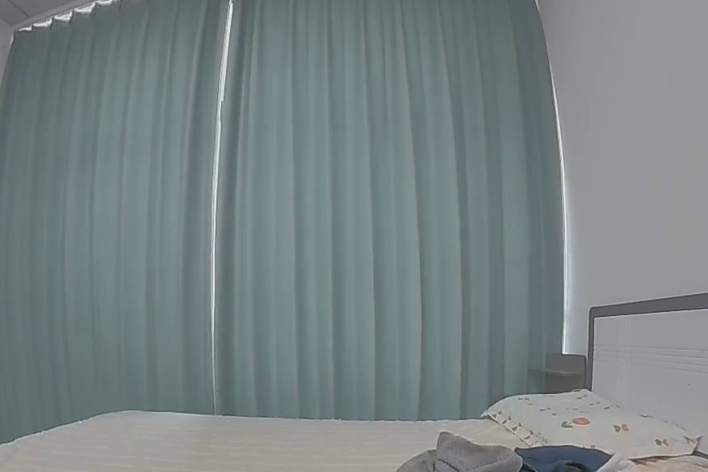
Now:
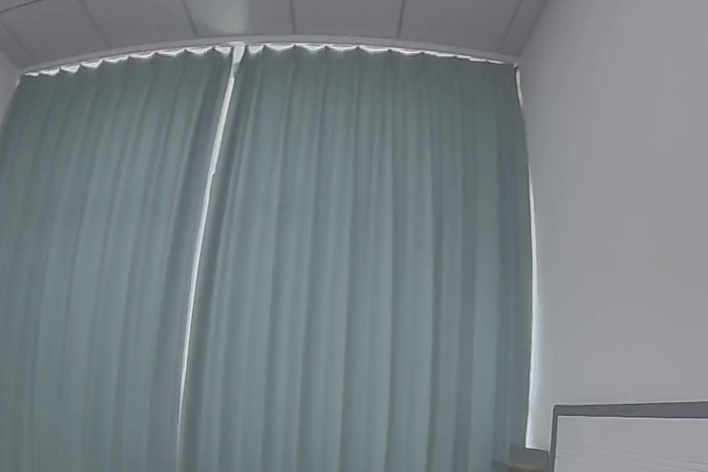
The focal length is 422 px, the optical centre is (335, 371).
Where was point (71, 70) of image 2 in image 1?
[65, 18]
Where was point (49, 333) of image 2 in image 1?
[76, 278]
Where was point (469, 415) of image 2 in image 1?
[502, 323]
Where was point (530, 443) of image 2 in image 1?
[566, 349]
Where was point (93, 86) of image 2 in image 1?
[89, 30]
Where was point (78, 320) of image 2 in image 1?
[103, 262]
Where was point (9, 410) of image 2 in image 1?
[44, 359]
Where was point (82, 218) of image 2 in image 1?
[95, 161]
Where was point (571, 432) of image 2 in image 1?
[608, 333]
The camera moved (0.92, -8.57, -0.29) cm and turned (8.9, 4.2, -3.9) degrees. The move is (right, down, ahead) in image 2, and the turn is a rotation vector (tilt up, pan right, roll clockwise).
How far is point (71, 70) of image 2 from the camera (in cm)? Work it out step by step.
Match in image 1: (65, 18)
Lens distortion: too large to triangulate
Depth ≈ 216.1 cm
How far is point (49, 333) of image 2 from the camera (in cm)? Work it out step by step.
Match in image 1: (76, 278)
Lens distortion: too large to triangulate
Depth ≈ 202.4 cm
